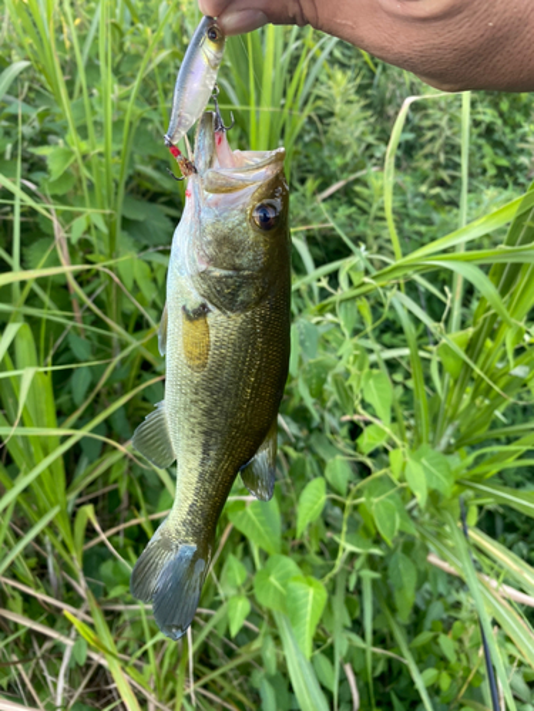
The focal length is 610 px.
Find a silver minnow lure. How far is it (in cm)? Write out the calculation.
Pixel: (195, 78)
Edges: (174, 144), (214, 17)
Apparent size = √((214 − 174)² + (144 − 17)²) = 133 px
Real size ≈ 7.3 cm
Depth = focal length × real size / apparent size = 610 × 7.3 / 133 = 33.5 cm
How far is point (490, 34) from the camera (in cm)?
37.7
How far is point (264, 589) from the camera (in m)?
0.473
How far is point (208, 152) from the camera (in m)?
0.356
